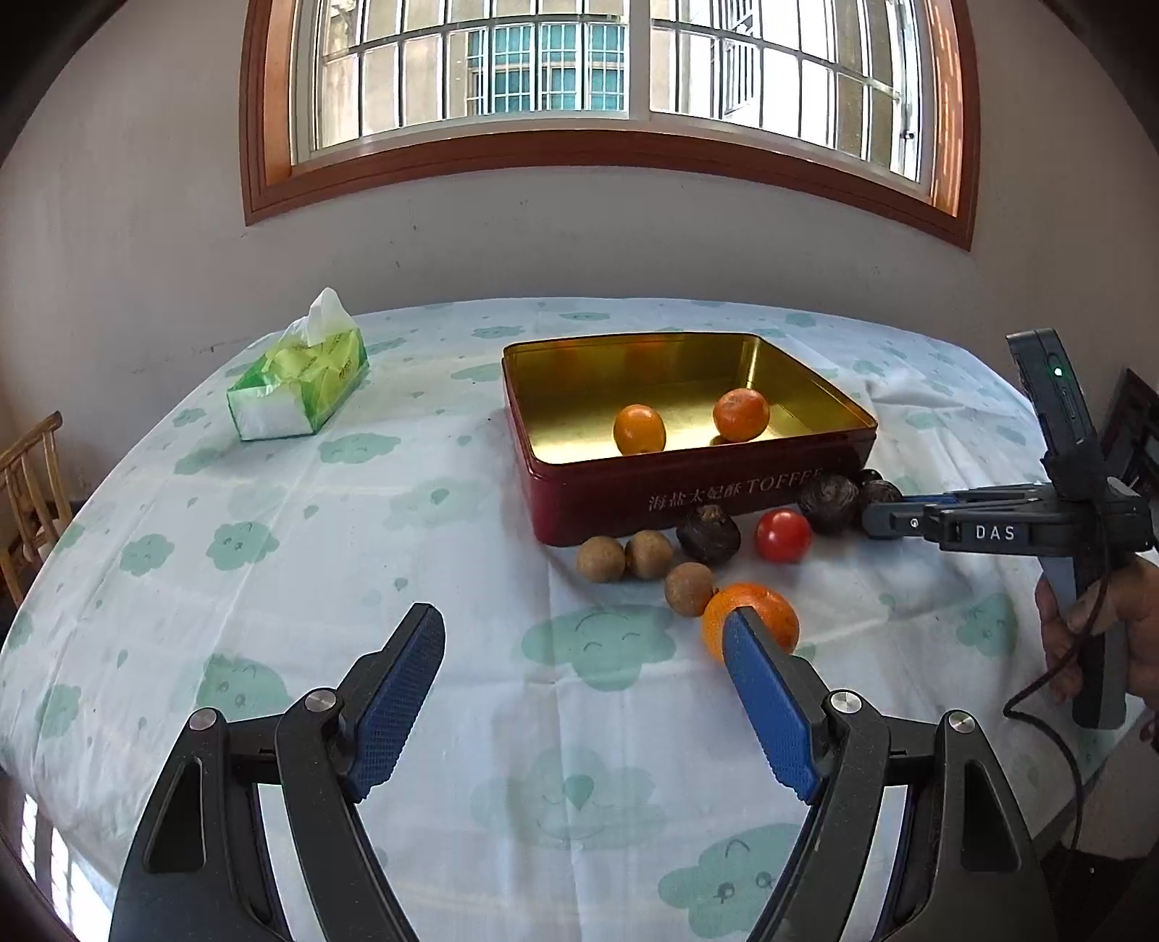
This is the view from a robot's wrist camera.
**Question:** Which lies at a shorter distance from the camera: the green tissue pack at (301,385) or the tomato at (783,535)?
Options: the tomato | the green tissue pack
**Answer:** the tomato

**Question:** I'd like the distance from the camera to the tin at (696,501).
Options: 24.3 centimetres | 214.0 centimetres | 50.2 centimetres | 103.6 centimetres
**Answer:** 24.3 centimetres

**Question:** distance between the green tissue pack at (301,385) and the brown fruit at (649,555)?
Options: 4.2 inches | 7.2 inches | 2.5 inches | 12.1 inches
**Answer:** 12.1 inches

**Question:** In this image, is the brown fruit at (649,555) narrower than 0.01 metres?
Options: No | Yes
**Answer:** No

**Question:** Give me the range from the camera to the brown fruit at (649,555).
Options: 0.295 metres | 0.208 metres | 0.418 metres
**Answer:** 0.208 metres

